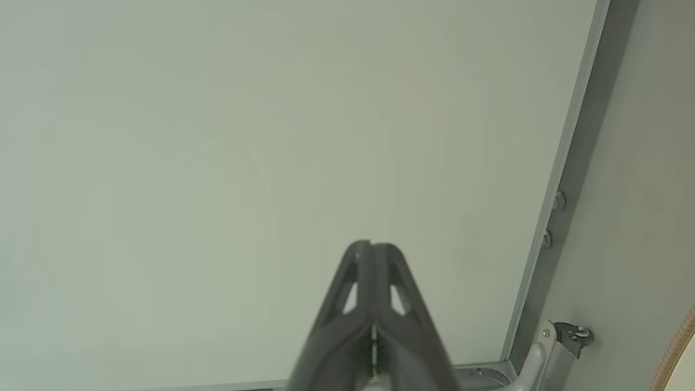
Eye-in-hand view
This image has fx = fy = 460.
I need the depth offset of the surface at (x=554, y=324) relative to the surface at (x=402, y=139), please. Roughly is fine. Around 12 centimeters, I think.
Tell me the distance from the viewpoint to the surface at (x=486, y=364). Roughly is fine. It's roughly 96 centimeters from the lens.
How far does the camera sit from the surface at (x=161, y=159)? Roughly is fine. About 71 centimeters from the camera.
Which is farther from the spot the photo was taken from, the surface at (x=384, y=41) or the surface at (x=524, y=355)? I think the surface at (x=524, y=355).
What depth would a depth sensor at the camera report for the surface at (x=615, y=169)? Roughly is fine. Maybe 75 centimeters.
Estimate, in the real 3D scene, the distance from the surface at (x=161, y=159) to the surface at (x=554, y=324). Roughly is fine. It's about 77 centimeters.
